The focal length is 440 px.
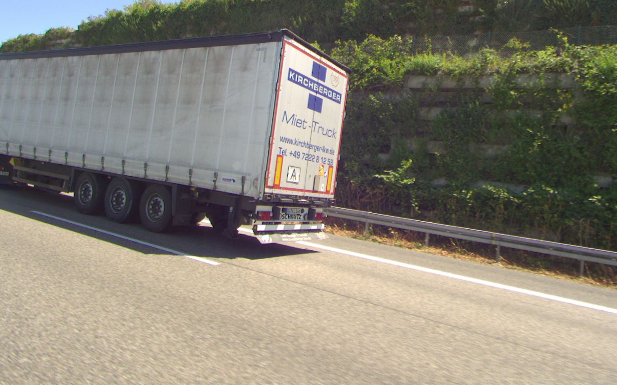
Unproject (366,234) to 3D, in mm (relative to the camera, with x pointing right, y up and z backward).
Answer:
(1842, -1296, -13958)

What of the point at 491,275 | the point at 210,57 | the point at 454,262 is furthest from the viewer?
the point at 454,262

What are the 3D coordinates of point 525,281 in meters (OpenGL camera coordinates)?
(4.69, -1.85, -9.36)

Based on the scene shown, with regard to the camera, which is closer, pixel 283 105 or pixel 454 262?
pixel 283 105

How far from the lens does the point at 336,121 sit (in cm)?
809

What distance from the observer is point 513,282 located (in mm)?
9148

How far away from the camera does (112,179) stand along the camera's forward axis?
10.4 meters

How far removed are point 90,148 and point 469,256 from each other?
10736 mm

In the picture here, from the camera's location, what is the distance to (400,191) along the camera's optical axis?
15.8m

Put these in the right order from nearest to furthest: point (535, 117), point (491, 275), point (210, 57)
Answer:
point (210, 57)
point (491, 275)
point (535, 117)

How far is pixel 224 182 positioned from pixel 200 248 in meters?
1.29

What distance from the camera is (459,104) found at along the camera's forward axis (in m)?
16.0

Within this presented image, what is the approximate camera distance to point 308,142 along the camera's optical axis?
7407mm

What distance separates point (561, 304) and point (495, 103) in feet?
31.0

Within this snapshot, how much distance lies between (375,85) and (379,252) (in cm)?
406

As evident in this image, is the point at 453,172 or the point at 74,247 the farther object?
the point at 453,172

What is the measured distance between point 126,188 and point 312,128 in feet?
17.1

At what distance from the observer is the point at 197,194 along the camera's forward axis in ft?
29.4

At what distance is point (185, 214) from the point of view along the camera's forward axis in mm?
9157

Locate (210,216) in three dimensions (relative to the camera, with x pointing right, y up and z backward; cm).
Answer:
(-192, -45, -876)

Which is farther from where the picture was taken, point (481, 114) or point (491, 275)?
point (481, 114)

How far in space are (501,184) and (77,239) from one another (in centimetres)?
1255

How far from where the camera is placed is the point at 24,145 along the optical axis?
12.6 metres
